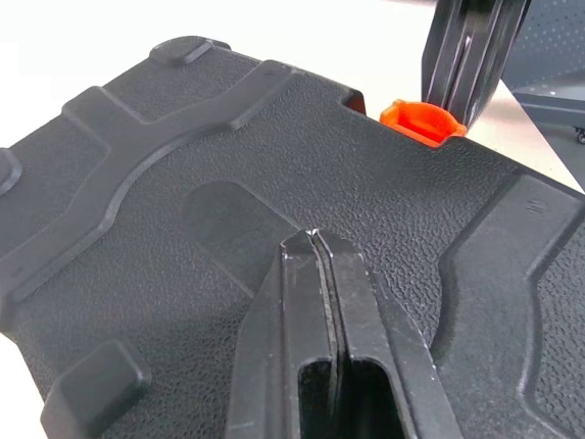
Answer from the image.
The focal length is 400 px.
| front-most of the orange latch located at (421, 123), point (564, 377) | Point (564, 377). |
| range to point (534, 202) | 0.119 meters. |
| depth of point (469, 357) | 0.091 meters. |
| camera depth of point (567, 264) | 0.106 meters. |
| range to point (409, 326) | 0.069 meters. |
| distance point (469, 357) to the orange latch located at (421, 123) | 0.076 meters. |
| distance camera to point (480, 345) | 0.093 meters. |
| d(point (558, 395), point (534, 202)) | 0.056 meters. |
